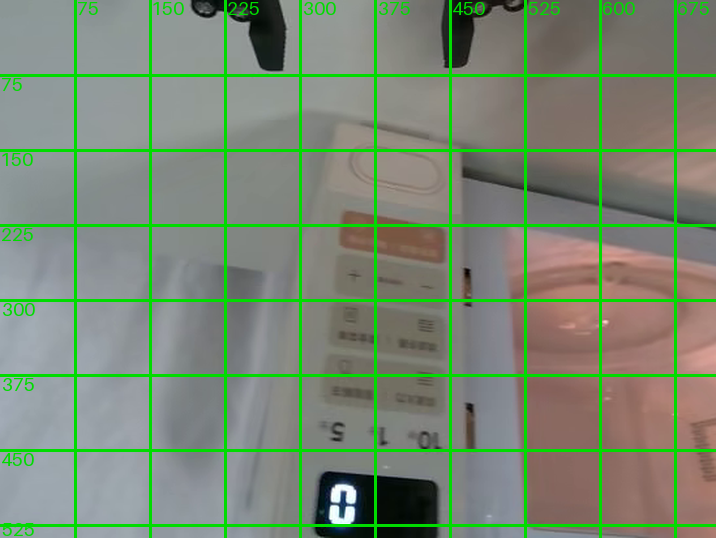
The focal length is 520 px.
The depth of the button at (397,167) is 30.9 cm.
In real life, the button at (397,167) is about 5.7 cm long.
